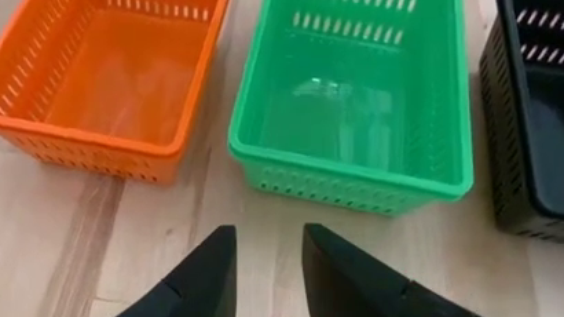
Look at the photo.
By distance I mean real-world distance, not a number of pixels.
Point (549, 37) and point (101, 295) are 31.6cm apart.
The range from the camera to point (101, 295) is 21.8cm.
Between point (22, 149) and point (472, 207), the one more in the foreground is point (22, 149).
